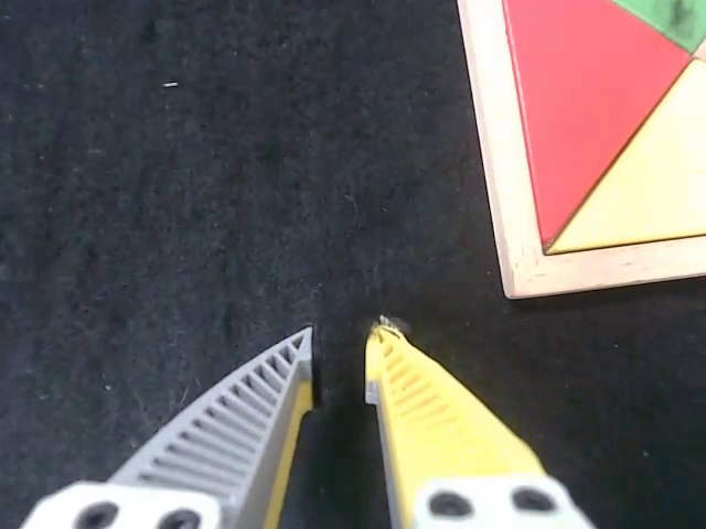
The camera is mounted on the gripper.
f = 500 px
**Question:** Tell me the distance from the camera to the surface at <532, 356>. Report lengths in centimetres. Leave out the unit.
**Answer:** 13.4

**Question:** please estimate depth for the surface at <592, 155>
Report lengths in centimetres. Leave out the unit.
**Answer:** 13.8

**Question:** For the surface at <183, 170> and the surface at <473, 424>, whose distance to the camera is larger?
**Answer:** surface at <183, 170>

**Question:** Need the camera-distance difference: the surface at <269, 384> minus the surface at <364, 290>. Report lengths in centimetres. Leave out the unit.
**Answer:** -3.0

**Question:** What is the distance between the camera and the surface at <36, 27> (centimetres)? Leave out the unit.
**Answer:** 15.3

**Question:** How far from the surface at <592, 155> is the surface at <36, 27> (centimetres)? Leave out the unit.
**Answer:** 16.8

